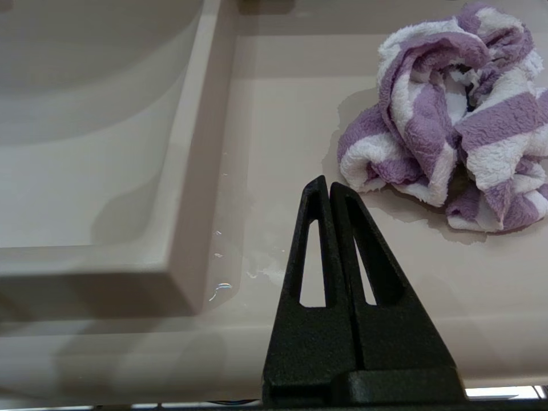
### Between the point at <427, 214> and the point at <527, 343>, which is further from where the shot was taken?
The point at <427, 214>

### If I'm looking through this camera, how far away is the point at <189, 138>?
Around 9.5 inches

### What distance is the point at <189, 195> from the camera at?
Around 8.9 inches

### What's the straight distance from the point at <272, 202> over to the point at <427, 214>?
Around 4.3 inches

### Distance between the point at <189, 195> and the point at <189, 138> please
Around 1.6 inches

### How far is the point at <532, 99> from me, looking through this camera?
Around 8.3 inches

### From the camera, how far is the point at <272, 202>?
Around 10.6 inches

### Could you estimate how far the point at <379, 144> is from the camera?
Around 9.3 inches

